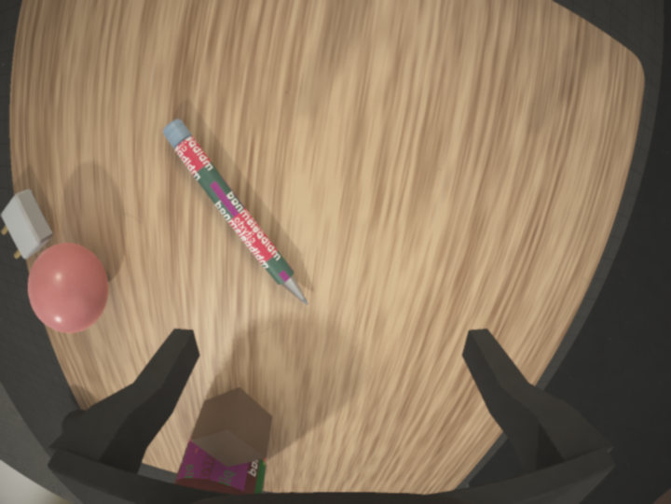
[request] Tell me the distance between the camera and the charger at <25, 224>. Reply in plain English.
[reply] About 12.9 centimeters from the camera.
[request] Distance of the ball at <68, 287> from the lens? Reply in plain English.
[reply] I'd estimate 11.8 centimeters.
[request] If I'm looking through this camera, how far away is pixel <139, 181>? Reply in plain English.
[reply] 13.9 centimeters or so.
[request] How far away does the pen at <231, 206> sit from the point where this was shot? Reply in plain English.
[reply] The pen at <231, 206> sits about 13.6 centimeters away.
[request] What distance separates the charger at <25, 224> from the block at <233, 428>? Reply in plain English.
[reply] I'd say 17.3 centimeters.
[request] Tell me: pixel <669, 171> or pixel <4, 231>, which is nearer the camera? Reply in plain English.
[reply] Pretty sure it's pixel <4, 231>.
[request] does the camera sit more than 8 centimeters from the block at <233, 428>
[reply] Yes
[request] Along the viewing direction, how far away is pixel <288, 146>? Reply in plain English.
[reply] That's 13.5 centimeters.
